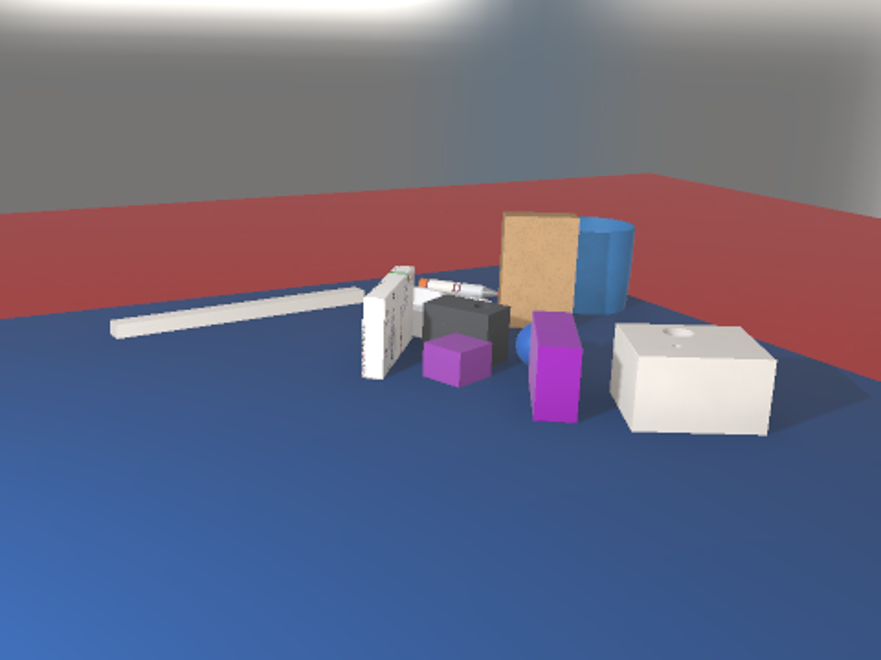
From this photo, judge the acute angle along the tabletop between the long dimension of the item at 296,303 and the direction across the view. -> 36°
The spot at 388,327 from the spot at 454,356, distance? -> 2.6 inches
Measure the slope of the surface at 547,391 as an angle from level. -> 90°
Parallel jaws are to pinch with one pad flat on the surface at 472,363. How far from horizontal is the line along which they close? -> 0°
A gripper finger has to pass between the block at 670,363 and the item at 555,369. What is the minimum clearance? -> 1.4 inches
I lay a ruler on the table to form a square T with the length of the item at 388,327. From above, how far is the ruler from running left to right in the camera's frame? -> 9°
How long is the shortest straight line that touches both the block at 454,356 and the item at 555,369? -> 1.3 inches
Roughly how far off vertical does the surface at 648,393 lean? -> 0°
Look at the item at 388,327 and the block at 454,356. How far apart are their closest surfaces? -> 1.3 inches
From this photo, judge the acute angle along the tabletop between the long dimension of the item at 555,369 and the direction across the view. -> 88°
